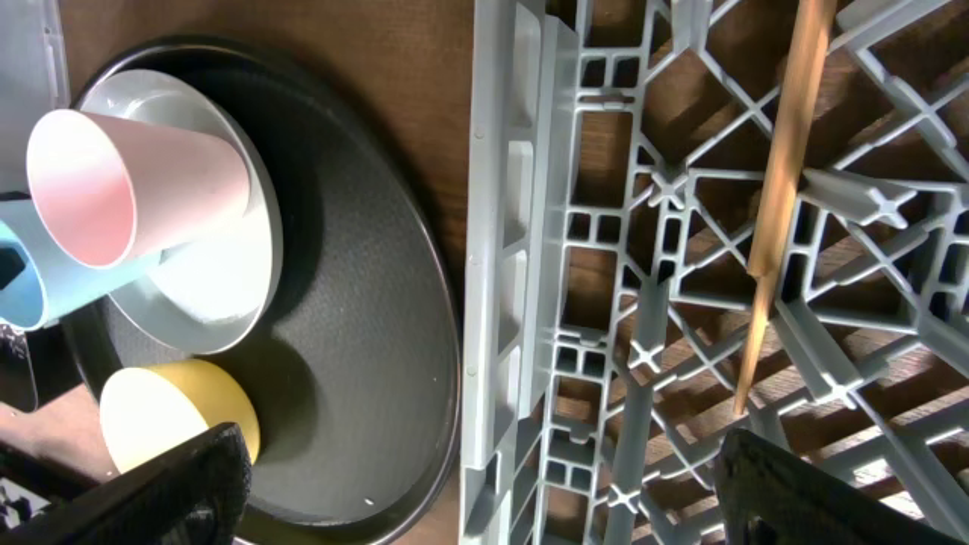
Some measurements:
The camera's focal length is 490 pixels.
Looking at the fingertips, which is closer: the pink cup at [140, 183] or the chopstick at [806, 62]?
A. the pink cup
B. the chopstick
B.
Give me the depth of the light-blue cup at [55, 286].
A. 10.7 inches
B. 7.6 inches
A.
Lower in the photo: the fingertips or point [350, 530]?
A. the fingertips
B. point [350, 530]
B.
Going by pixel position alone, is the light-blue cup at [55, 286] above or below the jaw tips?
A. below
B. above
B.
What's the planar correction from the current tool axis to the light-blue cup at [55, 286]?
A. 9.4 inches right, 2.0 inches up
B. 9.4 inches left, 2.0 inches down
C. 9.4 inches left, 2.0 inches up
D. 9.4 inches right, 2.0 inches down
B.
